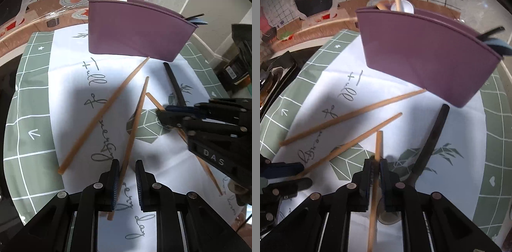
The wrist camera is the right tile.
Camera-wise, the point at (349,168) or the point at (385,58), which is closer? -> the point at (349,168)
Range to the black-handled spoon at (431,139)? Answer in inches. -> 5 inches
Is it more than 10 inches from the camera to the point at (283,123)? True or false? -> false
Which of the point at (331,50) and the point at (429,163) is the camera farther from? -> the point at (331,50)
Measure the straight-line distance from the black-handled spoon at (431,139) to the point at (283,123). Answer in inches. -> 9 inches
How far is the point at (451,52) from where the picture was taken? Answer in inches. -> 4 inches
does the point at (353,113) exceed 3.9 inches in distance from the camera
True or false? -> true
how far between the point at (349,168) and the point at (429,163)
Answer in inches. -> 4 inches
